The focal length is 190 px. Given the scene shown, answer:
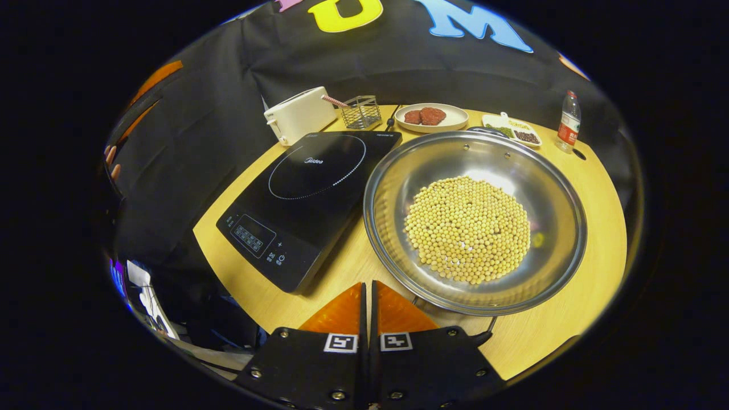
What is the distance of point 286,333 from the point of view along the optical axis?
61mm

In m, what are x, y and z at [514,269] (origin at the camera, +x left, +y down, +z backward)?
(-0.174, 0.079, -0.150)

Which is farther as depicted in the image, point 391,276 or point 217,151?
point 217,151

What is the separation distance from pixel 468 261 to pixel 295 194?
26.4 cm

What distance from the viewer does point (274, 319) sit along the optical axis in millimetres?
188

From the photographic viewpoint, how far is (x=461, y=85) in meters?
0.400

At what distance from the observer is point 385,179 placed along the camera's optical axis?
227 millimetres

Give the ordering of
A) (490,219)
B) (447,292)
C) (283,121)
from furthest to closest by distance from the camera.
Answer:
(283,121) > (490,219) > (447,292)

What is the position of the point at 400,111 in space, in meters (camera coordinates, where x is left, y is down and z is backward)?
(-0.104, -0.333, -0.473)

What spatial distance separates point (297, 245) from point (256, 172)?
1.366 feet

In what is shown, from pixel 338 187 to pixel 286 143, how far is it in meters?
0.372

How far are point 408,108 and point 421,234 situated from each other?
1.559 ft

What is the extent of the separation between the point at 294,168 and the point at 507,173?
37.7 centimetres

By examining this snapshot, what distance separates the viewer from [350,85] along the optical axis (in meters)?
0.584

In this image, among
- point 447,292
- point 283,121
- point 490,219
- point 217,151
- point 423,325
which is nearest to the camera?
point 423,325

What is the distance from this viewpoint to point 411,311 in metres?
0.091

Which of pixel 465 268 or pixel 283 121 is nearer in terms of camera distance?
pixel 465 268

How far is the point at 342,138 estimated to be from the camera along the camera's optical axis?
0.370m

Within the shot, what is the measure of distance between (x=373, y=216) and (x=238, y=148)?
104.5 cm

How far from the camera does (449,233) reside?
0.682ft

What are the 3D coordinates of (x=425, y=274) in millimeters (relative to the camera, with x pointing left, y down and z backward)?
(-66, 81, -181)

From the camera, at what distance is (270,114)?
403mm
